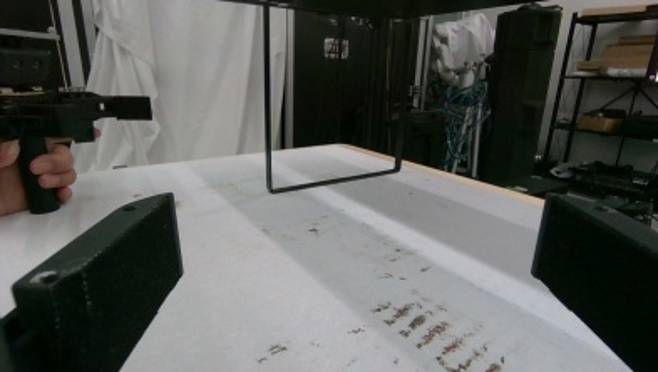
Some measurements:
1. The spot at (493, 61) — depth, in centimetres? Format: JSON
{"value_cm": 234.6}
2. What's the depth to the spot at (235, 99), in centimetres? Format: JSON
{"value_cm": 183.9}
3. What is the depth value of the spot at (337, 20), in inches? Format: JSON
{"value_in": 81.2}
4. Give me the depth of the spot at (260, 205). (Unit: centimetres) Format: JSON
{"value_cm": 38.1}
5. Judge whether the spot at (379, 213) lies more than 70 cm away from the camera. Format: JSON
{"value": false}
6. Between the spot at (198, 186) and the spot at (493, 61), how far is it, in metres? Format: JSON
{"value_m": 2.404}
